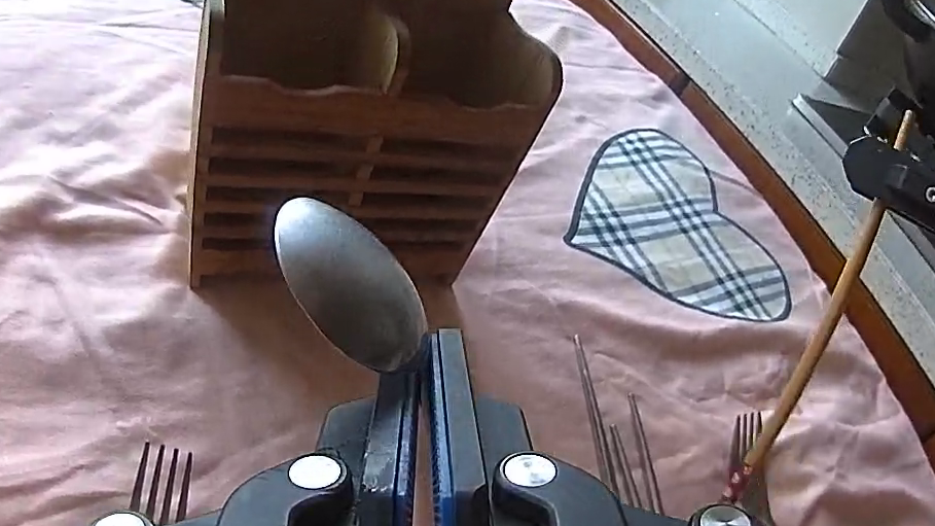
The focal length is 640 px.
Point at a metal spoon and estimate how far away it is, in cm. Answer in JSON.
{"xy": [347, 282], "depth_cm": 10.6}
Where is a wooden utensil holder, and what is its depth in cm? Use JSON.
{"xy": [368, 128], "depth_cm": 24.7}
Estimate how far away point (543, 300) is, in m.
0.350
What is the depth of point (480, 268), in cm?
35.3
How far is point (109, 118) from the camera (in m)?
0.339
